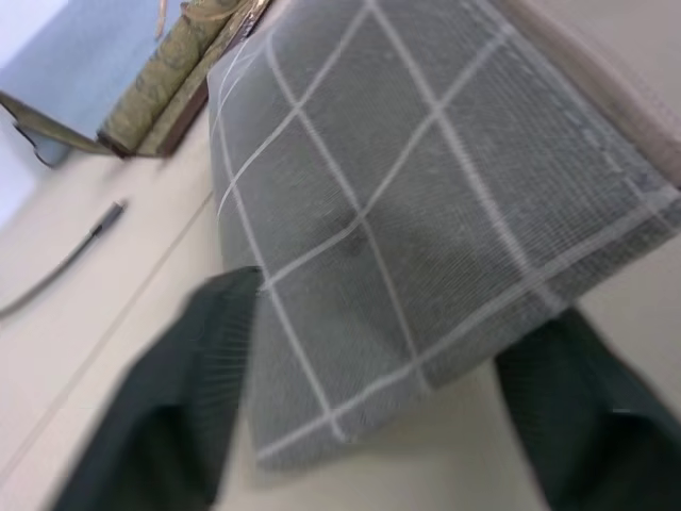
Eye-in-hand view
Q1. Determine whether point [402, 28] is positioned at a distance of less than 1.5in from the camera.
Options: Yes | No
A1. No

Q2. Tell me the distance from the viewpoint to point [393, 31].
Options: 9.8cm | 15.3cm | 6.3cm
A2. 9.8cm

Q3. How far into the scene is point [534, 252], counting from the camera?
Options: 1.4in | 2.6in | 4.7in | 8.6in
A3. 2.6in

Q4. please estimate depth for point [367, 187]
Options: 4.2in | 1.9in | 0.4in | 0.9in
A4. 4.2in

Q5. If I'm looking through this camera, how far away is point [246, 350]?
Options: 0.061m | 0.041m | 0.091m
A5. 0.091m

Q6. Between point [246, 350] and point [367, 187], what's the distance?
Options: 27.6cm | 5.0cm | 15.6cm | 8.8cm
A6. 5.0cm

